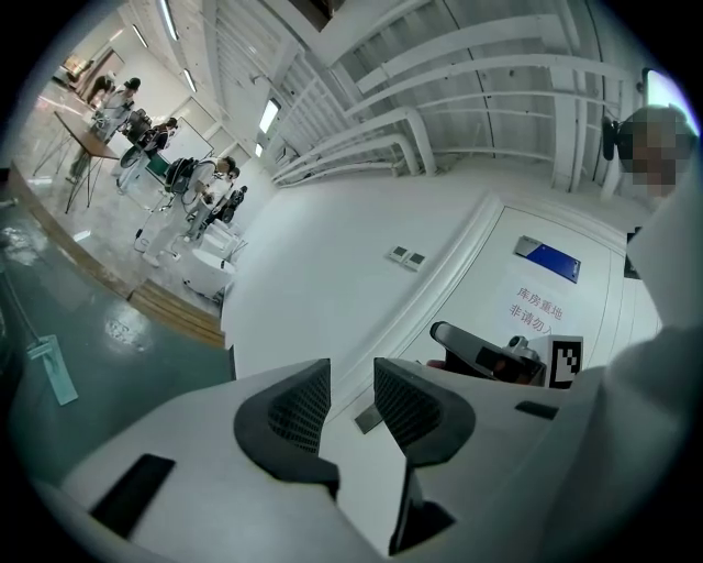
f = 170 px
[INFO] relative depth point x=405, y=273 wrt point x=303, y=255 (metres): -0.7
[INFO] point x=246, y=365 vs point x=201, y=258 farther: point x=201, y=258
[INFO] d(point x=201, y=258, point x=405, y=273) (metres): 2.5
